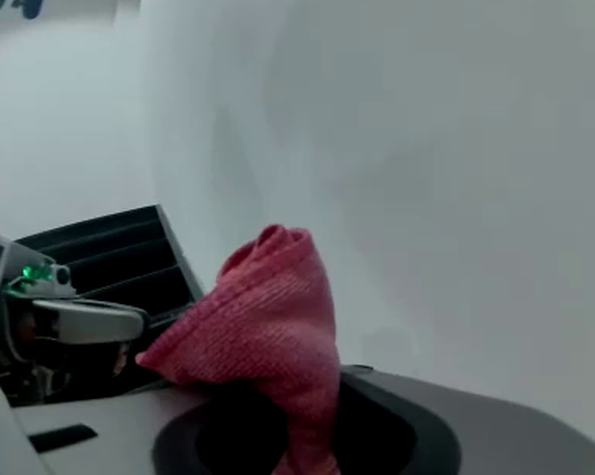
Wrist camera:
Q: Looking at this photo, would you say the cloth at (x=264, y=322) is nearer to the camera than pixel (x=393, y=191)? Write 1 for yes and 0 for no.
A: 1
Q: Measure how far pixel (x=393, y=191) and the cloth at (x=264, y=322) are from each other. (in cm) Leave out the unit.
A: 10.3
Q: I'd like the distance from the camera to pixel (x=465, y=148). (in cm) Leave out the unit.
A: 9.2
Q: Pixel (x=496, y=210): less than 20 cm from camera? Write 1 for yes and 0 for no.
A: 1
